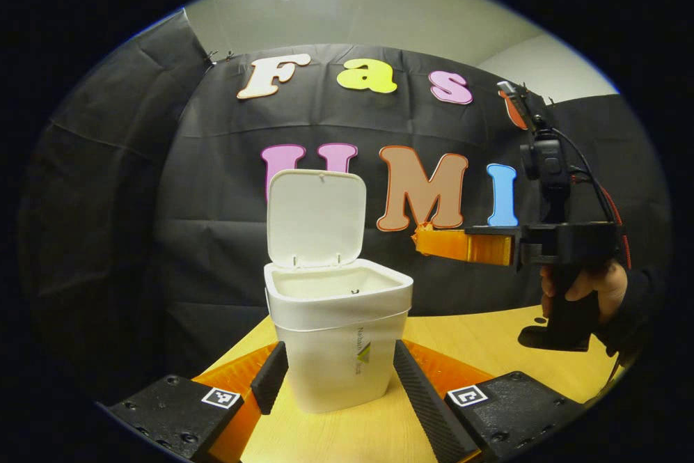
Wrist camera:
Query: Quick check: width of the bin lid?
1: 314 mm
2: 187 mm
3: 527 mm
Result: 2
